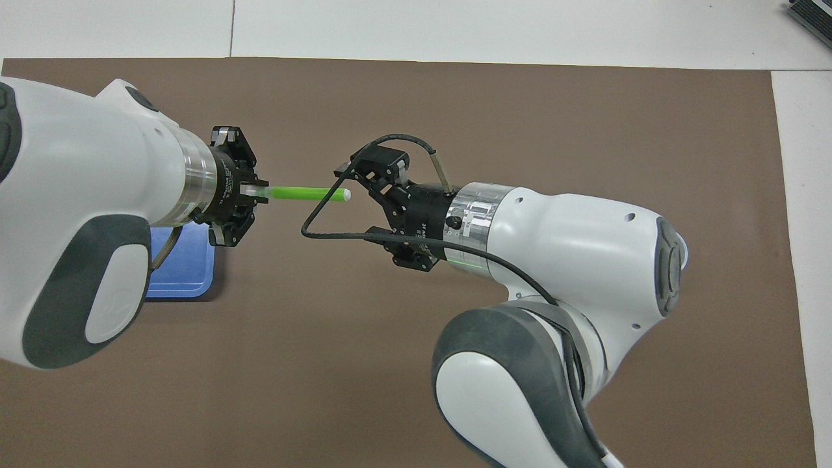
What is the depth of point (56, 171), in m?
0.244
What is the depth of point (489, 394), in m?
0.279
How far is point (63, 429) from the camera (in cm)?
81.8
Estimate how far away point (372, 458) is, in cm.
81.9
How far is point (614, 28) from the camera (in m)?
0.949
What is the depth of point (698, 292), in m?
0.868
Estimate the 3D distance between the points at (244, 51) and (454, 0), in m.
0.460
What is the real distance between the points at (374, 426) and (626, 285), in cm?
64.9
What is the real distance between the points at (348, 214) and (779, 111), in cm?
92.1
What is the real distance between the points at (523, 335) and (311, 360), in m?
0.647
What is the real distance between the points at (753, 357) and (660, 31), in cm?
68.7
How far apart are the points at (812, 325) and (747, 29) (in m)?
0.625
